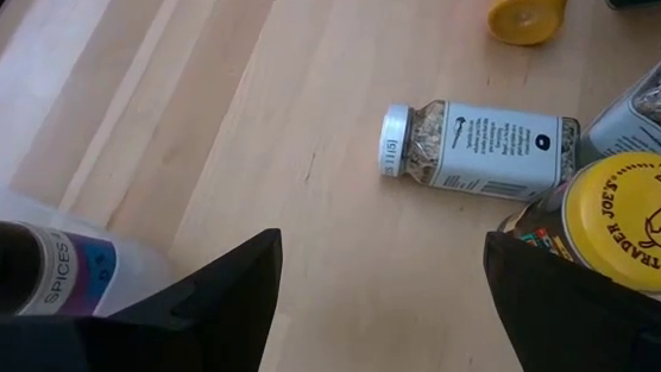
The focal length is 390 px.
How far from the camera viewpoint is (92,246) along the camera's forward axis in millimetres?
202

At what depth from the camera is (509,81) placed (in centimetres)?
26.7

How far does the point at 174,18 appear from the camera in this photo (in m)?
0.320

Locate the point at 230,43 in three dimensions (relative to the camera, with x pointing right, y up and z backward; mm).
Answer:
(-80, 114, -306)

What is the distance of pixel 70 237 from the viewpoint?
0.195 metres

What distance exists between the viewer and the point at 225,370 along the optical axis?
7.1 cm

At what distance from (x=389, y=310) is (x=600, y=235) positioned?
13.6 centimetres

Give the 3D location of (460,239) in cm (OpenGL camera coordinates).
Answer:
(8.2, -3.4, -24.2)

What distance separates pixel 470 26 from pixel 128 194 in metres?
0.280

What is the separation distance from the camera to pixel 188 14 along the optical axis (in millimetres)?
319

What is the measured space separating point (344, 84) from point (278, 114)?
0.173ft

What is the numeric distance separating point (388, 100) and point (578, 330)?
0.738 ft

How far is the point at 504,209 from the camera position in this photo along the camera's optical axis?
242 millimetres

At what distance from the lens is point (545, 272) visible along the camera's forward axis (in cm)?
7.7

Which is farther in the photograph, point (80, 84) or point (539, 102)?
point (80, 84)

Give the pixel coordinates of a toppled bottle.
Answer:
(477, 152)

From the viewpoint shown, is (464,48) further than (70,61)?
No

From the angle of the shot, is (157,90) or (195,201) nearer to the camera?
(195,201)
